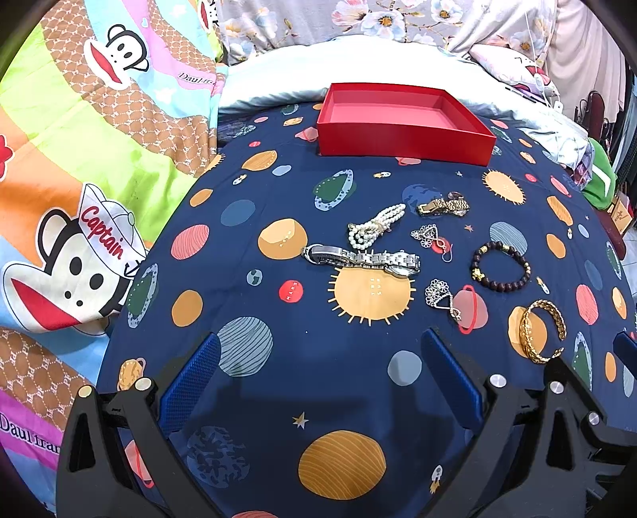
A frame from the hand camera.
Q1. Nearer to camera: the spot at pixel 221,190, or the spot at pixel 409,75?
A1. The spot at pixel 221,190

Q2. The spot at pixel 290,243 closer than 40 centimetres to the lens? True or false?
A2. True

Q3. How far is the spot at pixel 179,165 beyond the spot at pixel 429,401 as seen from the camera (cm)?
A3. 23.4 centimetres

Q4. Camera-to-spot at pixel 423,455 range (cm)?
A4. 10.9 centimetres

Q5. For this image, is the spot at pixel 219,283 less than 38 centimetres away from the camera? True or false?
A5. True

